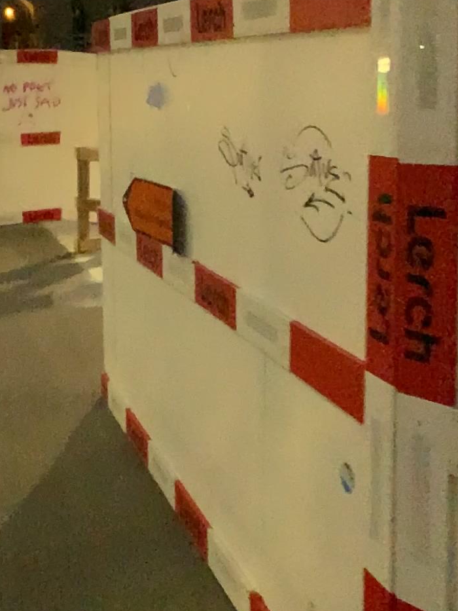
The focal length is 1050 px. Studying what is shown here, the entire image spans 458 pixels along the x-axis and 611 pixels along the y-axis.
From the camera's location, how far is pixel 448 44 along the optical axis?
2131mm

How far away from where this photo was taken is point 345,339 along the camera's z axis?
2.68 m

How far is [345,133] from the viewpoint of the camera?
2579 mm

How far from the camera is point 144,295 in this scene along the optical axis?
4704 mm

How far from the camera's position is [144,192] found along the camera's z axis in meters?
4.60

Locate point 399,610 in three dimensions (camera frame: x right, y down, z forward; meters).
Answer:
(0.39, 0.70, 2.45)

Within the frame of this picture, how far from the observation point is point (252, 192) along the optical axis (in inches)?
128

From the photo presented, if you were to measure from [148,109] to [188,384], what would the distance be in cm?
118

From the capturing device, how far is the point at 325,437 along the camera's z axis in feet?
9.25

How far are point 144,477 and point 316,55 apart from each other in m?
2.57

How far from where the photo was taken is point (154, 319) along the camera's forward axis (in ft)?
15.1

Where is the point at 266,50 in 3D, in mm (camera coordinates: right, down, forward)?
(109, -741, 3060)

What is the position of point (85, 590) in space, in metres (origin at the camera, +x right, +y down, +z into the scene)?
(-0.52, 1.03, 3.77)

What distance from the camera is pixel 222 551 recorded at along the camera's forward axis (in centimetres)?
381
